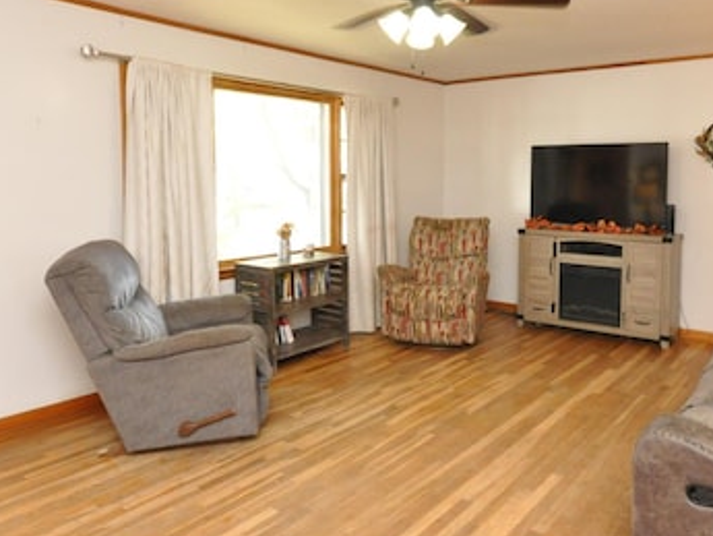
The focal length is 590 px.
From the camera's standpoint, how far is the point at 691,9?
10.5ft

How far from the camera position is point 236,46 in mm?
4514

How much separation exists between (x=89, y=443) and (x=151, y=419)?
49 centimetres

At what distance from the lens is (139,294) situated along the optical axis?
12.1 feet

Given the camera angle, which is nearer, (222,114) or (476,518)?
(476,518)

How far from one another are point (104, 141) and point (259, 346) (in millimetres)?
1670

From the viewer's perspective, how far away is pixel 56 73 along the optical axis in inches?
147

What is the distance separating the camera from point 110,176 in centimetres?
402

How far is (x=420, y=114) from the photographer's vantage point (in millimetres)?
6071

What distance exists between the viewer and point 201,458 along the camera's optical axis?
3.27m

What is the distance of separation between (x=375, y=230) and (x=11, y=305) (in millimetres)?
2792

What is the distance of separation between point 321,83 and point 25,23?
217 centimetres

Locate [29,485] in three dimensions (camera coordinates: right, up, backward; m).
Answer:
(-1.46, -0.98, -3.14)

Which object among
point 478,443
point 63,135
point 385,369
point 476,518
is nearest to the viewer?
point 476,518

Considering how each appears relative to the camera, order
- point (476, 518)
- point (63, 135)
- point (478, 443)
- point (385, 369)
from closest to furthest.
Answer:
point (476, 518)
point (478, 443)
point (63, 135)
point (385, 369)

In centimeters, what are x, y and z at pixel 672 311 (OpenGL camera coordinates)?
(270, -38, -472)

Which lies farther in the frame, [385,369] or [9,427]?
[385,369]

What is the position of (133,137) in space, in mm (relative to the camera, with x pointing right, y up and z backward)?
(-1382, 849, -3970)

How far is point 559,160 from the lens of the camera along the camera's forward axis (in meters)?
5.26

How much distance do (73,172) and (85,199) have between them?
7.0 inches

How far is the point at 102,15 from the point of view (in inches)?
151

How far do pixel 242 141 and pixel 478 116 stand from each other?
258 centimetres
